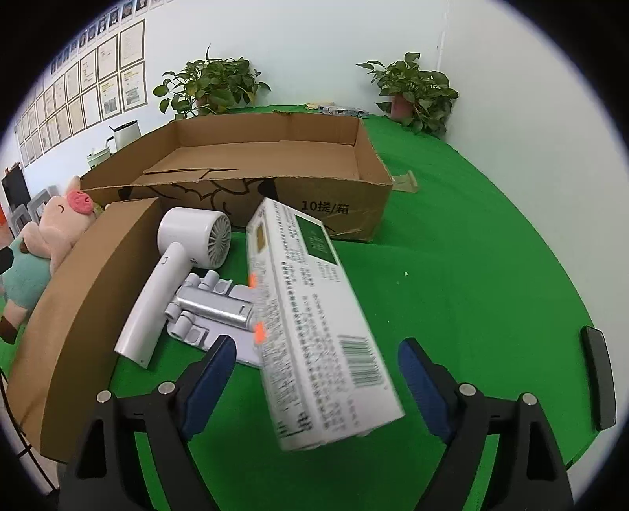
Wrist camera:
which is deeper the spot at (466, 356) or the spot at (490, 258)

the spot at (490, 258)

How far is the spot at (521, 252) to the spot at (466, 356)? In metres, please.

~0.259 m

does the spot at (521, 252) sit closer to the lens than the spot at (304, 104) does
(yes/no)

yes

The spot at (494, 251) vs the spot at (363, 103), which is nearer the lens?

the spot at (494, 251)

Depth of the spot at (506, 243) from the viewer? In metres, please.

~0.297 m

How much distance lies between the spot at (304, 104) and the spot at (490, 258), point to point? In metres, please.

~1.160 m

